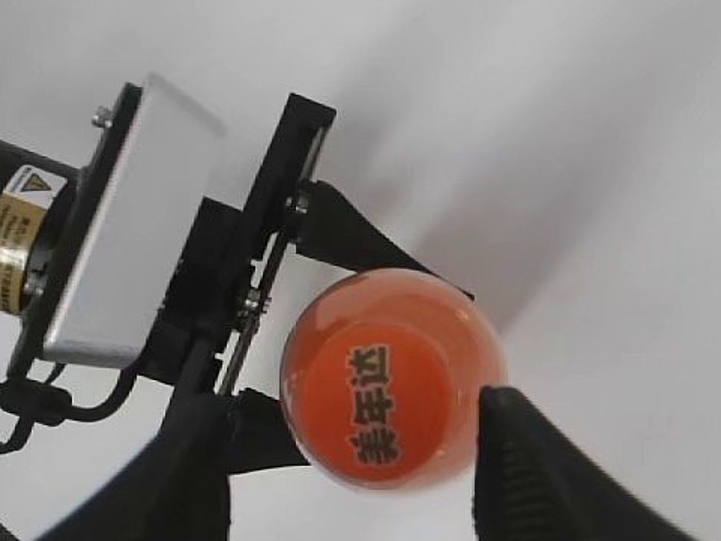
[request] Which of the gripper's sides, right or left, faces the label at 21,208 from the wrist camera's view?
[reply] left
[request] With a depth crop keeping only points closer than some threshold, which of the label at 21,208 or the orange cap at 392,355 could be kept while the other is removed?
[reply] the orange cap
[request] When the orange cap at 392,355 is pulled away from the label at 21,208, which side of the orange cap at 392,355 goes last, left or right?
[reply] left
